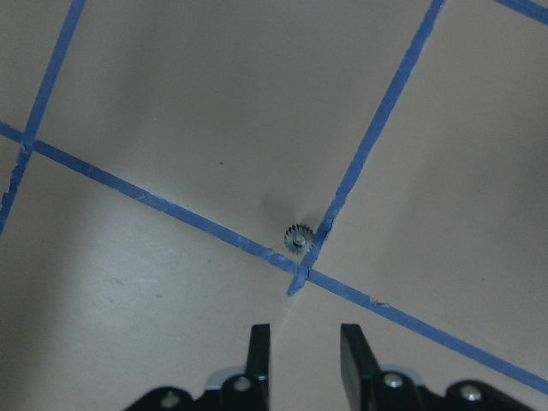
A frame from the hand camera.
1. Find out if point <460, 378> is farther than 20 centimeters from the camera
Answer yes or no.
yes
2. How far is point <56, 20> from where the picture was taken?
It's roughly 30.3 centimeters from the lens.
3. Estimate the distance between the camera and point <276, 362>.
31.7 centimeters, roughly.
4. Estimate depth: point <25, 303>.
It's 33.0 centimeters away.
5. Could you estimate how far point <182, 279> is from the camera?
I'd estimate 31.6 centimeters.
6. What's the depth to point <320, 100>?
I'd say 29.2 centimeters.
